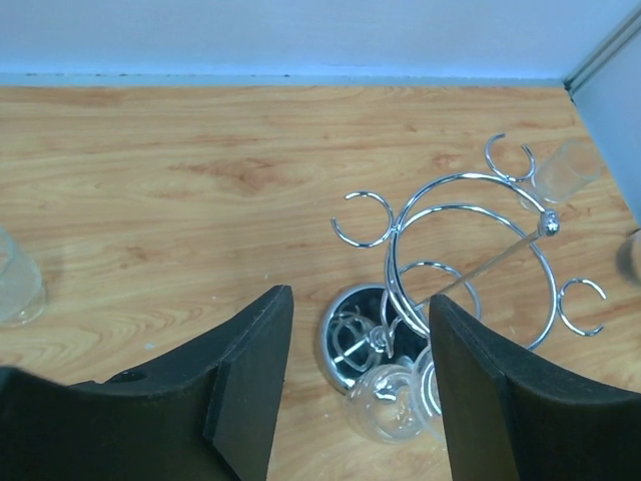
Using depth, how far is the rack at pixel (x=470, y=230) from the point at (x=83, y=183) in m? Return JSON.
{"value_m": 0.51}
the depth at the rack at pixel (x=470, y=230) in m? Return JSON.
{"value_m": 0.63}
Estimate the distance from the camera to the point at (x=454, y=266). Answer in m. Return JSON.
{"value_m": 0.60}
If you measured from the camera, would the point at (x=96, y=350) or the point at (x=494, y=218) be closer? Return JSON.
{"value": "point at (x=96, y=350)"}
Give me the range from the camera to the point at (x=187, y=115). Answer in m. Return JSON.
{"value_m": 0.60}
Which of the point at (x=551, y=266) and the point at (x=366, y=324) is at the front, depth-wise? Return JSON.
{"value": "point at (x=366, y=324)"}
